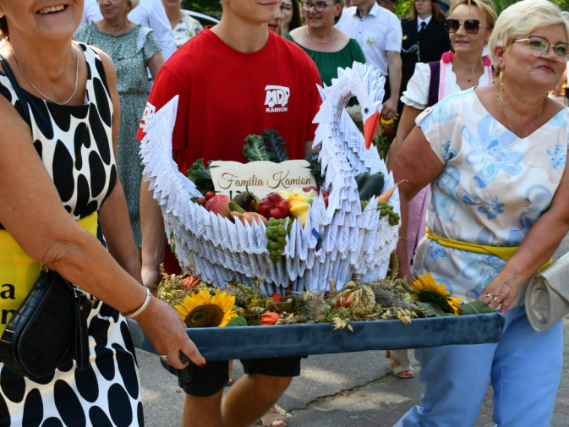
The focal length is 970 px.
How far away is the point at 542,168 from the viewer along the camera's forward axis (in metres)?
3.45

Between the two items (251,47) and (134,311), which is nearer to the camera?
(134,311)

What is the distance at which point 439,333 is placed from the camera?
2.77 m

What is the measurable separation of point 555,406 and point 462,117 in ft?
7.55

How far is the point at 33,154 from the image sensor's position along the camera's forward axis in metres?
2.28

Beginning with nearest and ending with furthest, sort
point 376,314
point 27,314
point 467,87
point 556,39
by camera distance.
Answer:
point 27,314 < point 376,314 < point 556,39 < point 467,87

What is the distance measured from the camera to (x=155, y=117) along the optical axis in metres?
3.12

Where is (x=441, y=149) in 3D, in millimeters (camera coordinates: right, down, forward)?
(574, -235, 3544)

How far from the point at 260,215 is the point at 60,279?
762mm

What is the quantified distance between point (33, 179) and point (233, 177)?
962 millimetres

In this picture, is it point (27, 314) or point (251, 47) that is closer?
point (27, 314)

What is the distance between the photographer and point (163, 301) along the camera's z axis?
102 inches

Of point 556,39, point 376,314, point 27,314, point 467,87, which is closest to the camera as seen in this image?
point 27,314

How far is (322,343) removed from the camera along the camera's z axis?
8.69 feet

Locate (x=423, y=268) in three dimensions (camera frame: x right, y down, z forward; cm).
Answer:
(52, 21, 368)

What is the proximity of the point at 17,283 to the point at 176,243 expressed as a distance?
2.40ft

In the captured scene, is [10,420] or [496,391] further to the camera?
[496,391]

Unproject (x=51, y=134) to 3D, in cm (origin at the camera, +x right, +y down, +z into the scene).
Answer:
(-58, -20, 242)

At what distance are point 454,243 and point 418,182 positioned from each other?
259mm

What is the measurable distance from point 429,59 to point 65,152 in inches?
346

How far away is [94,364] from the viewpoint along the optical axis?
2532 millimetres

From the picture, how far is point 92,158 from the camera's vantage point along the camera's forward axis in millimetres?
2535

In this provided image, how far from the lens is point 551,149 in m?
3.47
